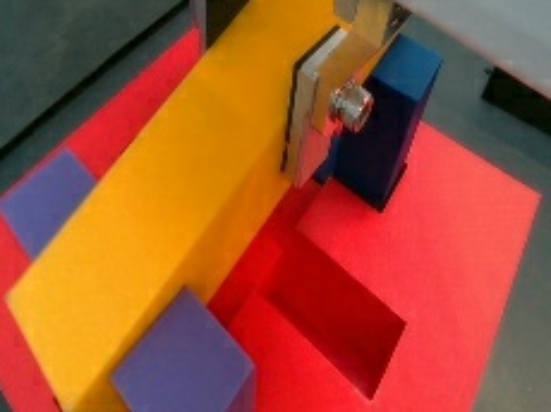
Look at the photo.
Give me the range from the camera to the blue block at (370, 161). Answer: I'd estimate 18.5 centimetres.
